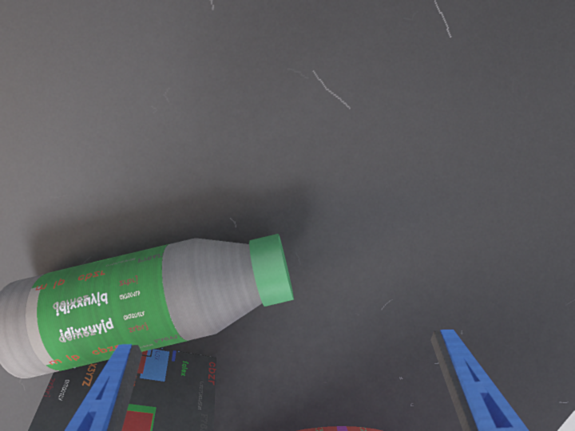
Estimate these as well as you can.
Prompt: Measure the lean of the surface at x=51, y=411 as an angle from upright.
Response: 0 deg

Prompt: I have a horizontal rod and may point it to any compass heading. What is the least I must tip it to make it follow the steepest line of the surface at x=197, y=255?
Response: 78 deg

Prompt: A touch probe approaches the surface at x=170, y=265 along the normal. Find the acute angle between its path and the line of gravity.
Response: 70 deg

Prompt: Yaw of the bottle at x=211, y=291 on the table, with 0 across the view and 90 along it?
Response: 12 deg

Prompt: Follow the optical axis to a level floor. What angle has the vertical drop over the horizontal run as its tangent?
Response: 58 deg

